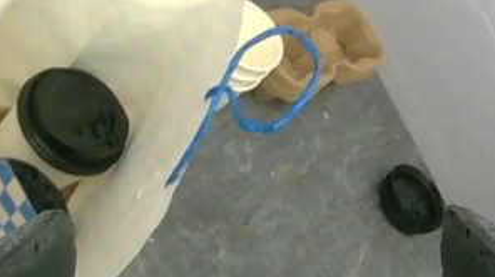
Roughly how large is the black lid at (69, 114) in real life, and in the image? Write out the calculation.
Actual size ~ 8.7 cm
Edge pixels: (43, 72), (105, 171)
Size in pixels = sqrt((105 - 43)**2 + (171 - 72)**2) = 117 px
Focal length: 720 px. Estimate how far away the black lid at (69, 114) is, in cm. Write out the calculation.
Distance from the camera = focal length * actual size / size in pixels = 720 * 8.7 / 117 = 53.5 cm
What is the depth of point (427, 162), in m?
1.050
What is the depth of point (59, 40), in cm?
56.8
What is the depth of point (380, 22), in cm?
108.9
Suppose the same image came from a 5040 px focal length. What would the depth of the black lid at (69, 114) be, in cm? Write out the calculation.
Distance from the camera = focal length * actual size / size in pixels = 5040 * 8.7 / 117 = 374.8 cm
